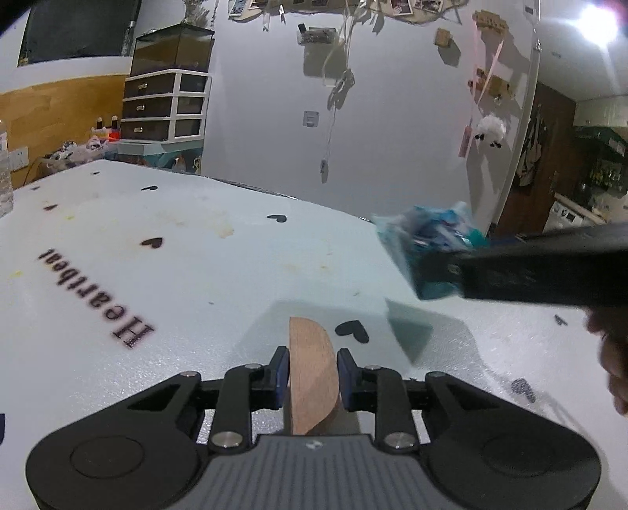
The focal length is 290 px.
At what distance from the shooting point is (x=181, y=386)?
85 mm

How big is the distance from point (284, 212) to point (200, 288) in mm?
216

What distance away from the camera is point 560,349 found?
24.3 cm

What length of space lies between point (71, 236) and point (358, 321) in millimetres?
362

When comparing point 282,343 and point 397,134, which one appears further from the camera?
point 397,134

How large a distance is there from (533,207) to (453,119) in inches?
95.12

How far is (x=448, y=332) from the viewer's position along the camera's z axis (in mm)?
245

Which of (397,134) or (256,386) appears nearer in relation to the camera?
(256,386)

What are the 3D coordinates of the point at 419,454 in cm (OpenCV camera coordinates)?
(2.5, 3.9, 5.7)

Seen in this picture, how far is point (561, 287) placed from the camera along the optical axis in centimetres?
7.0

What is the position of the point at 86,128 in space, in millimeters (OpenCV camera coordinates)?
(-1056, -734, 902)

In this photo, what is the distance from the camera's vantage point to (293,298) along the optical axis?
25.3 centimetres

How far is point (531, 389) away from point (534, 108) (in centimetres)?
315.1

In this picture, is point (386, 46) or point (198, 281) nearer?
point (198, 281)

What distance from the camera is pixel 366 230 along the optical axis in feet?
1.344

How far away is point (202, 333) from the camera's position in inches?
7.83

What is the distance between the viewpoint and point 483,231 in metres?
0.834

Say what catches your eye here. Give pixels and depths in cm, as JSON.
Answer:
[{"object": "worktop", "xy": [196, 275], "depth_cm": 25.7}]
